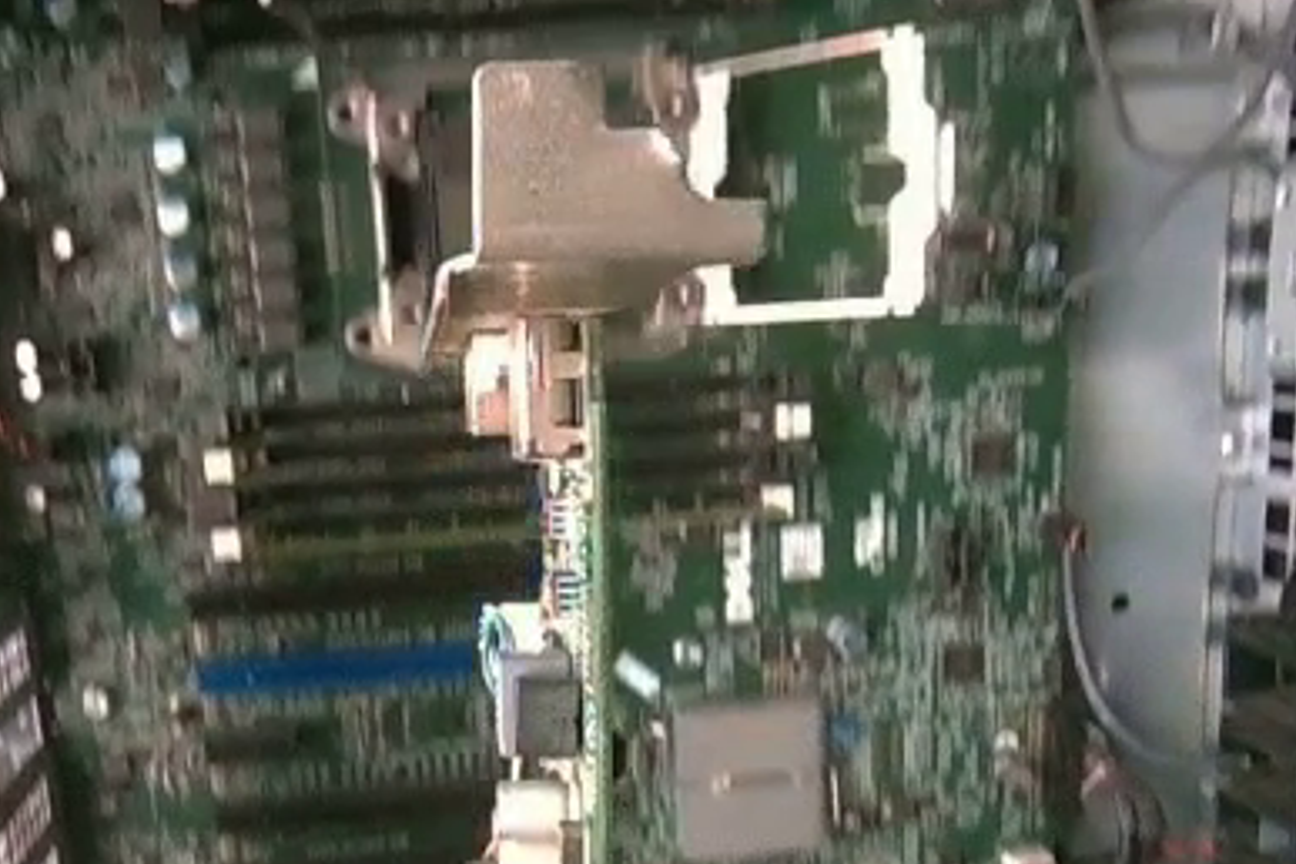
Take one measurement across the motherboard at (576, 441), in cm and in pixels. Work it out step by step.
Actual span ≈ 28.4 cm
Opposite edges: (7, 457), (1062, 428)
Apparent span = √((1062 - 7)² + (457 - 428)²) = 1055 px
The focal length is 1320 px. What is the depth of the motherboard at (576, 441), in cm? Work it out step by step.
Distance from the camera = focal length · actual span / apparent span = 1320 · 28.4 / 1055 = 35.5 cm
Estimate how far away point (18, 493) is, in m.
0.348
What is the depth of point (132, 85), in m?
0.329
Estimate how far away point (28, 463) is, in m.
0.347
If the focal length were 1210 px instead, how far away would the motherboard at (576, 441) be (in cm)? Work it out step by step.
Distance from the camera = focal length · actual span / apparent span = 1210 · 28.4 / 1055 = 32.6 cm
